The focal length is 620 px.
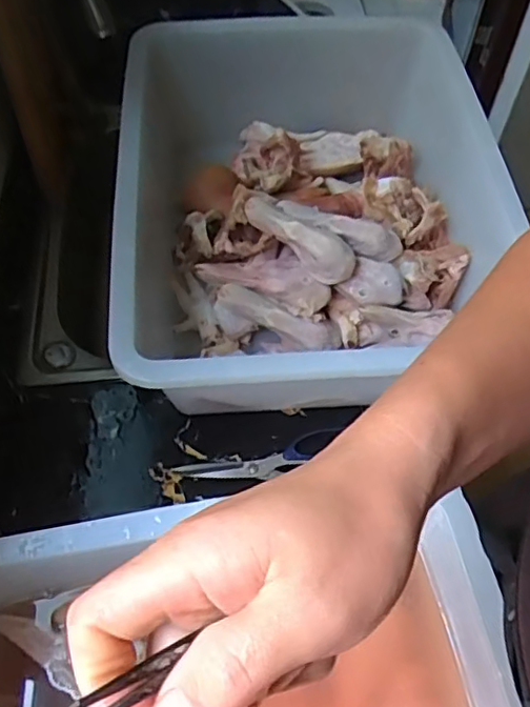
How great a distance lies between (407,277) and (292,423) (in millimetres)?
189

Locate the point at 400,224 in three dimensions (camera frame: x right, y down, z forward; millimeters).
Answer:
(142, -135, 650)

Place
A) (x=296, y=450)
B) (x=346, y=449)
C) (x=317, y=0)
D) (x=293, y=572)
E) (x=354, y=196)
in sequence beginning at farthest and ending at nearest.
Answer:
(x=317, y=0) > (x=354, y=196) > (x=296, y=450) > (x=346, y=449) > (x=293, y=572)

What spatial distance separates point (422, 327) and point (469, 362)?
1.230ft

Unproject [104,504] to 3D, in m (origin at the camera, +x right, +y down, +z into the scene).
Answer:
(-0.153, 0.144, 0.595)

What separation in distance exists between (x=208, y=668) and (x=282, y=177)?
0.592 m

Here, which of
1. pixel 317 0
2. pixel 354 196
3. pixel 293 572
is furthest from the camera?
pixel 317 0

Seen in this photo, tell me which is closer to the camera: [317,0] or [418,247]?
[418,247]

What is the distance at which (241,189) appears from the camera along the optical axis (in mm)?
644

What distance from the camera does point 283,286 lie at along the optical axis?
0.619 meters

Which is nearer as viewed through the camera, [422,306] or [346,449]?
[346,449]

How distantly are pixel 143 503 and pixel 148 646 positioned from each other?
0.408 meters

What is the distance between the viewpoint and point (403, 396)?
0.248m

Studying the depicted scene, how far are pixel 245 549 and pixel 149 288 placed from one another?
48.1 centimetres

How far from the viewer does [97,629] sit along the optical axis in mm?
190

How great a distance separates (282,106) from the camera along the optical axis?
960 millimetres

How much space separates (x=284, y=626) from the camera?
0.181 meters

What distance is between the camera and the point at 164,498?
598 mm

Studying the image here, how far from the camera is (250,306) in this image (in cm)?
61.2

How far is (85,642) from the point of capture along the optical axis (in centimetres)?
18.9

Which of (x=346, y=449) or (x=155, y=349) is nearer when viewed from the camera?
(x=346, y=449)

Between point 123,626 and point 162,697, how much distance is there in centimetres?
2.3

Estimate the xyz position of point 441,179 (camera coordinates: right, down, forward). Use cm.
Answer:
(21.5, -21.2, 75.7)
